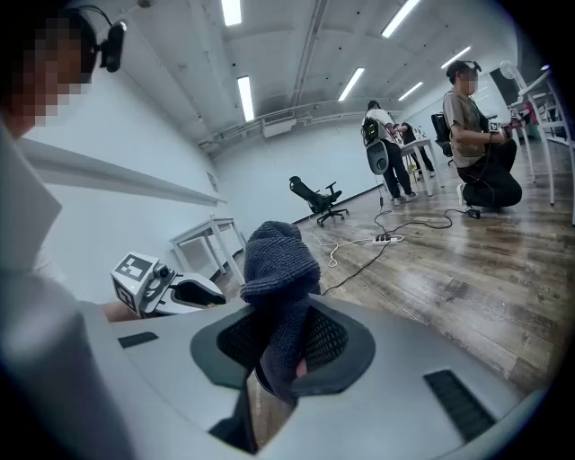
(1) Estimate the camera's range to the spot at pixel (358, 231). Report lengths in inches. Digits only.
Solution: 57
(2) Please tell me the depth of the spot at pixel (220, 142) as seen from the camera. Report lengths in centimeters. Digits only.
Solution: 302
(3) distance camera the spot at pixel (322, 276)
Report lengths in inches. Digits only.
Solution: 37
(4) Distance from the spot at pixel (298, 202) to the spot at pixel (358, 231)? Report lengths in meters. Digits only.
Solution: 2.48
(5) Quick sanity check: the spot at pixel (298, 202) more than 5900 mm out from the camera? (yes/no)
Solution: No.
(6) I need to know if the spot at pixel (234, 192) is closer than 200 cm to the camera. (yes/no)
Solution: No.
